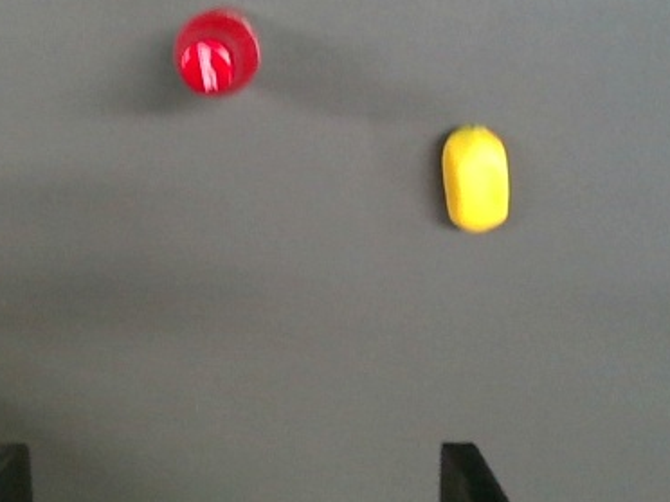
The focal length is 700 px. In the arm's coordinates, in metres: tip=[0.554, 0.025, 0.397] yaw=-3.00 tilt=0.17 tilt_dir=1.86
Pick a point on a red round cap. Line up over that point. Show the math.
Red round cap: pixel (217, 45)
Going straight down, the gripper lands at: (247, 138)
Offset right in the picture ≈ -0.011 m
Offset up in the picture ≈ 0.078 m
Picture right, in the arm's axes = (cos(yaw), sin(yaw)) = (cos(-3.00), sin(-3.00)) = (-0.990, -0.141)
Picture up, in the arm's axes = (-sin(yaw), cos(yaw)) = (0.141, -0.990)
Move = offset right × picture right + offset up × picture up = -0.011 × (-0.990, -0.141) + 0.078 × (0.141, -0.990) = (0.022, -0.076) m
New position = tip + move = (0.554, 0.025) + (0.022, -0.076) = (0.576, -0.051) m
Distance to move = √(0.022² + (-0.076)²) = 0.079 m
Lined up to begin with (within 0.02 m)? 0.079 ≥ 0.02, so no
